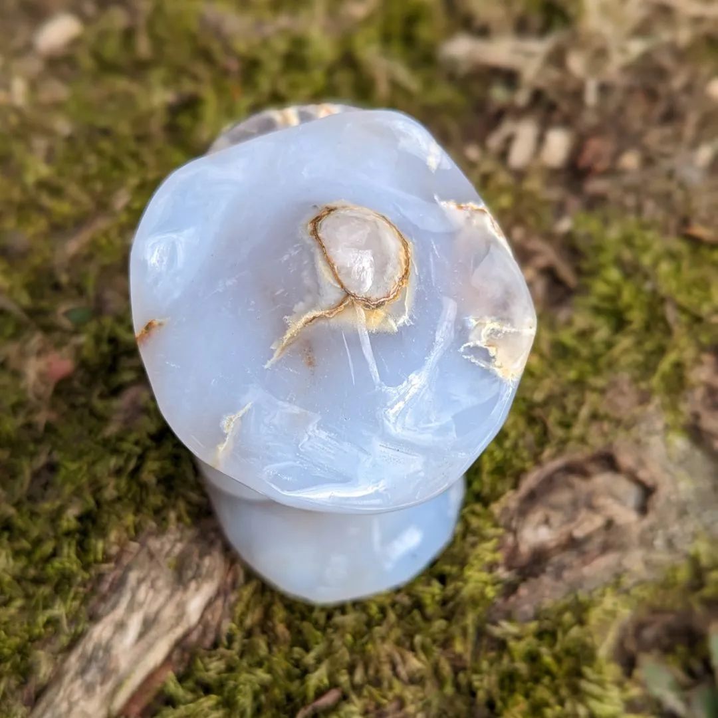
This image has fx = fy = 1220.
Input: Let's figure out how wide the light blue gemstone is.
1: 20.4 cm
2: 9.8 cm
3: 4.7 cm
4: 42.4 cm
Output: 3: 4.7 cm
Input: Please report the distance between the lens and the small pebble seen at [523, 143].
1: 36.1 cm
2: 70.7 cm
3: 18.4 cm
Output: 3: 18.4 cm
Input: How far from the small pebble seen at [523, 143] is the light blue gemstone seen at [342, 361]?
1: 4.9 cm
2: 7.9 cm
Output: 2: 7.9 cm
